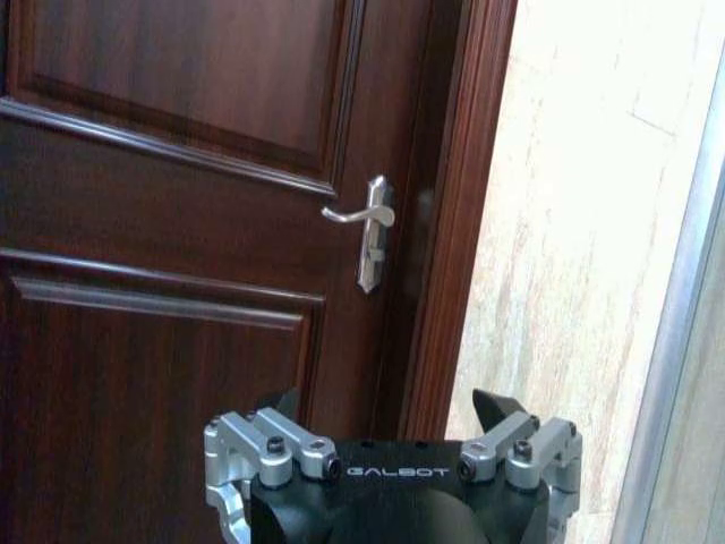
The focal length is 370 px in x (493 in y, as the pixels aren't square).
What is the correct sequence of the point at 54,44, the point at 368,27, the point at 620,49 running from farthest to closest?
the point at 620,49 > the point at 368,27 > the point at 54,44

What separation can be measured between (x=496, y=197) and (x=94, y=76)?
0.558 m

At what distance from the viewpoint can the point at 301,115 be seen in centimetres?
54.5

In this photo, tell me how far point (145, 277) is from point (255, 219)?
159 mm

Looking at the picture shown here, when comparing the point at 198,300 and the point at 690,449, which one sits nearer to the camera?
the point at 198,300

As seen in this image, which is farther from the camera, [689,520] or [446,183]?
[689,520]

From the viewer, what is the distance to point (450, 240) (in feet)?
1.729

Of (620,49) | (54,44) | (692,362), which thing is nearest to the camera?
(54,44)

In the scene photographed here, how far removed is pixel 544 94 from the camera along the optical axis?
57.3 centimetres

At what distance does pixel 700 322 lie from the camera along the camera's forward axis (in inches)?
29.98

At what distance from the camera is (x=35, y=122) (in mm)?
441

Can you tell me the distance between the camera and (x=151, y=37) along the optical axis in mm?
469

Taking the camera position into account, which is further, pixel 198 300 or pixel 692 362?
pixel 692 362

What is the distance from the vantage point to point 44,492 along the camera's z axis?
498mm

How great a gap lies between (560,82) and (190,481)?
742mm

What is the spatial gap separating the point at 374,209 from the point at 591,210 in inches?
15.24

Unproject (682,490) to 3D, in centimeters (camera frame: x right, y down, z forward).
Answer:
(70.7, 36.2, 82.9)

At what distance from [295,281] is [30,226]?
332 mm

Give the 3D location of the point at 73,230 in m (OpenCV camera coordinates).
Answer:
(-0.379, -0.044, 0.467)

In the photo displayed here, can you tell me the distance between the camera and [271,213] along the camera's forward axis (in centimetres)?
54.8

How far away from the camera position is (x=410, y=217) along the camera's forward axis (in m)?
0.589

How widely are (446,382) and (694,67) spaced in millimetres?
649

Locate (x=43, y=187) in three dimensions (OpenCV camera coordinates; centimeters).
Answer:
(-40.3, -8.2, 45.1)
